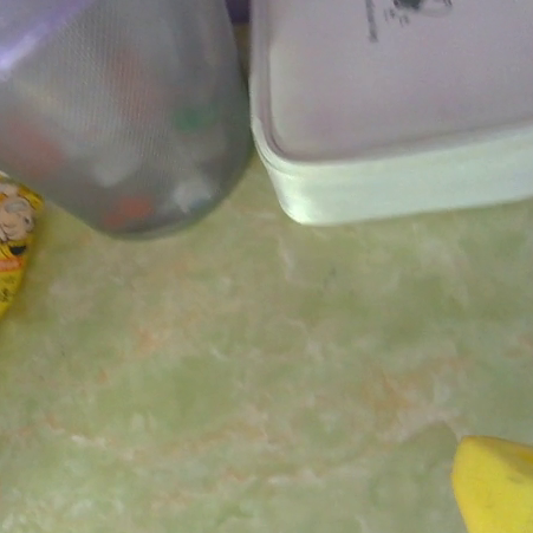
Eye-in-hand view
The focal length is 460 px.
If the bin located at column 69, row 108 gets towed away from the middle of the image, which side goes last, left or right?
Right
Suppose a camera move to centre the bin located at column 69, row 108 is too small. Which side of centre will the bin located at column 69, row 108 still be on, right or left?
Left
